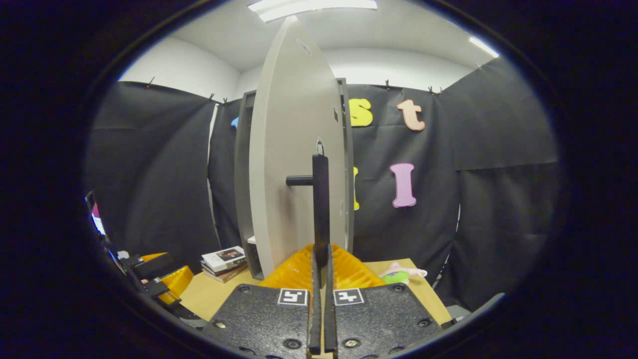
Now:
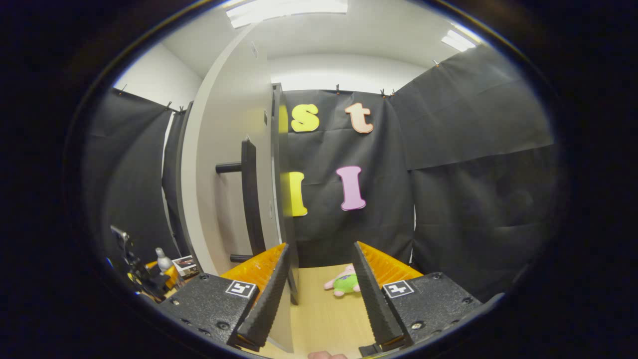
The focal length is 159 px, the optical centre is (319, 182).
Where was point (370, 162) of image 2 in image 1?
[422, 160]
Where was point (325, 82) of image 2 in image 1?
[375, 77]
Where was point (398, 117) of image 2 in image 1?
[447, 116]
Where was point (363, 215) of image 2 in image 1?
[412, 212]
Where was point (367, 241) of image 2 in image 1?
[411, 239]
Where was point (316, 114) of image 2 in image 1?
[369, 109]
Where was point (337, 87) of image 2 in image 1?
[386, 82]
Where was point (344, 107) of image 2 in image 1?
[396, 103]
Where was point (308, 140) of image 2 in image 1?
[362, 135]
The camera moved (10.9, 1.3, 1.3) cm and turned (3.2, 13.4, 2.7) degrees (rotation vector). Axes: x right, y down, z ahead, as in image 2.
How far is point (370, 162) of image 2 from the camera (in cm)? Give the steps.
In image 1: (422, 160)
Lens distortion: too large to triangulate
Estimated depth ≈ 100.6 cm
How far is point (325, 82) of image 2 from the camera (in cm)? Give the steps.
In image 1: (375, 77)
Lens distortion: too large to triangulate
Estimated depth ≈ 109.0 cm
